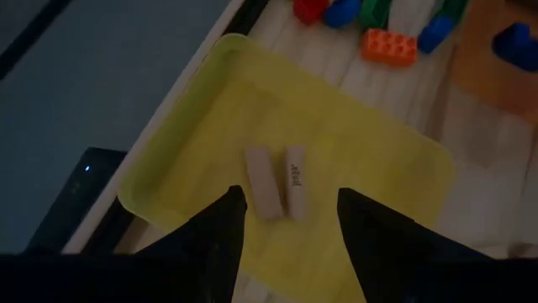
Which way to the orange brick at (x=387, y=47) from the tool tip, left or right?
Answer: That's right.
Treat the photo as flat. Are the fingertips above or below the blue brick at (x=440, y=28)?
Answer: The fingertips appear below the blue brick at (x=440, y=28) in the photo.
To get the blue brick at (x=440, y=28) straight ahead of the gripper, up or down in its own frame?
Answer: It's up.
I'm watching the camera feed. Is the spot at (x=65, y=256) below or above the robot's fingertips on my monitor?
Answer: The spot at (x=65, y=256) appears below the robot's fingertips in the photo.
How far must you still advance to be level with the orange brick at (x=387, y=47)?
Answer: 26.3 cm in the pointing direction.
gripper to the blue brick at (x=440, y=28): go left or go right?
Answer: Right, as far as I can tell.
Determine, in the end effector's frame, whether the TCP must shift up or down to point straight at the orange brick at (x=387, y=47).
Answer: You'd move up.
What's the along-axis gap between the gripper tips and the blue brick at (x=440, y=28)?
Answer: That'd be 27.5 cm.
